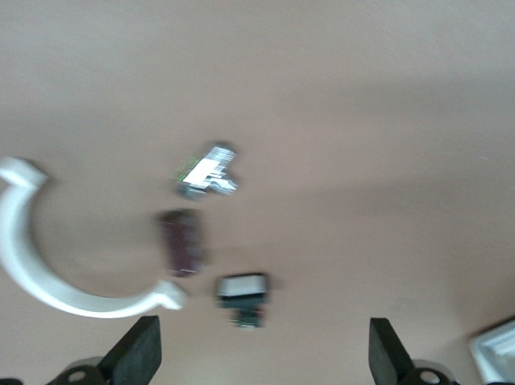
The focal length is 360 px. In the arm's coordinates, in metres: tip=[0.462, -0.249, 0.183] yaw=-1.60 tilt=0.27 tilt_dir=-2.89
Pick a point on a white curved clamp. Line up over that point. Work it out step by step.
White curved clamp: pixel (20, 259)
Spot straight below the gripper: (259, 199)
Error right in the image: about -0.230 m
Error up in the image: about -0.044 m
Image right, in the arm's axes = (cos(yaw), sin(yaw)) = (cos(-1.60), sin(-1.60)) = (-0.029, -1.000)
Image up, in the arm's axes = (-sin(yaw), cos(yaw)) = (1.000, -0.029)
Move = error right * image right + error up * image up = -0.230 * (-0.029, -1.000) + (-0.044) * (1.000, -0.029) = (-0.037, 0.231) m
New position = tip + move = (0.462, -0.249) + (-0.037, 0.231) = (0.425, -0.018) m
Distance to move = sqrt((-0.037)^2 + 0.231^2) = 0.234 m
Lined up before the move (within 0.02 m)? 0.234 >= 0.02, so no
